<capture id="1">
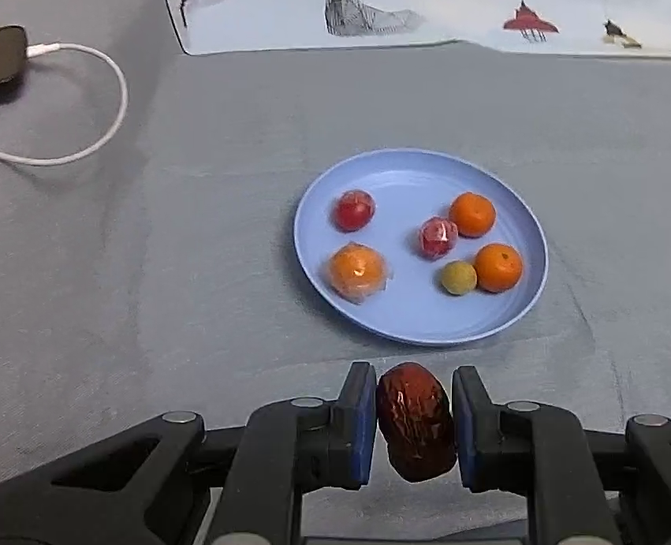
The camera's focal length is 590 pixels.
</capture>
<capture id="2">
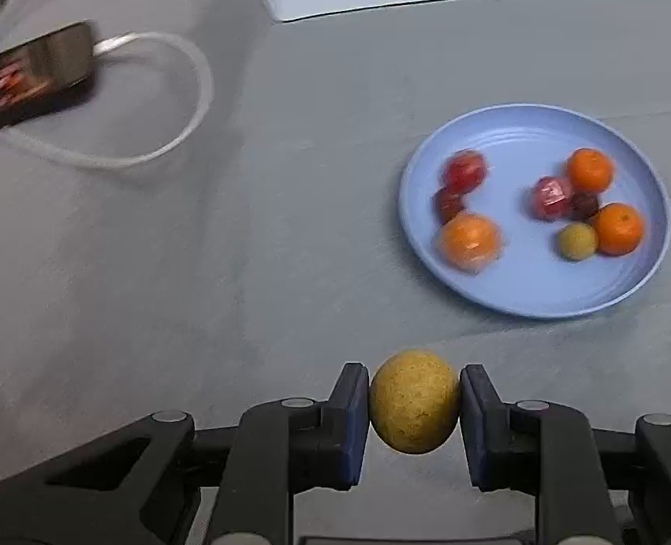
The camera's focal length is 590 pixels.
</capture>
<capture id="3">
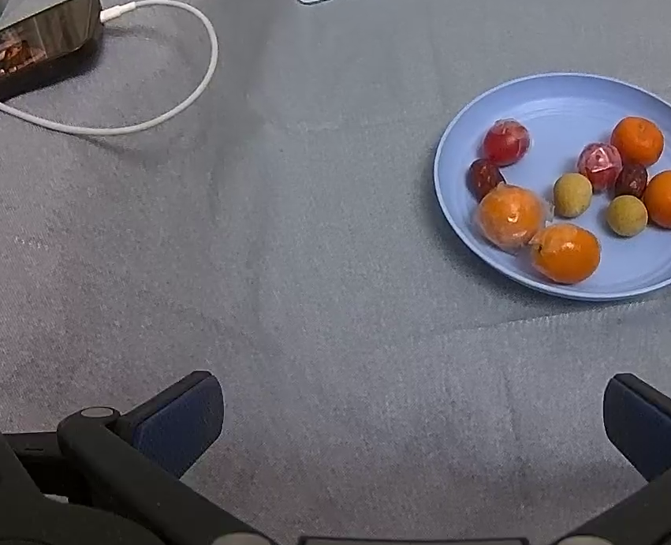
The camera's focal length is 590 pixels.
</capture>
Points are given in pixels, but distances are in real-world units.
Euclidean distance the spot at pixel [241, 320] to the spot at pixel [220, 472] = 3.5in.
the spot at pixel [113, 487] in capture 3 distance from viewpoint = 3.0in.
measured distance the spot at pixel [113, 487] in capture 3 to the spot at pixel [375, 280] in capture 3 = 11.7in.
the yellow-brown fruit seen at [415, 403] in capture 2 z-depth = 4.9in.
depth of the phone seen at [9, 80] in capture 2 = 12.8in.
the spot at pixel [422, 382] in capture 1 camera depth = 5.1in.
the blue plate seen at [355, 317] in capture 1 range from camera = 15.8in.
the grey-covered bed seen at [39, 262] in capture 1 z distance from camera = 12.4in.
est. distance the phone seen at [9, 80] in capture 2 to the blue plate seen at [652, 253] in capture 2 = 17.8in.
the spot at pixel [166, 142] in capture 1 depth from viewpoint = 20.1in.
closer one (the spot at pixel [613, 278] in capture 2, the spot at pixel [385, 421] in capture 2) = The spot at pixel [385, 421] in capture 2.
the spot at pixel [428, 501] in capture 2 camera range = 12.9in.
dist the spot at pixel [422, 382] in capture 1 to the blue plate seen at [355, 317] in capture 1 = 10.6in.
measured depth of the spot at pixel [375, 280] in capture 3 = 14.5in.
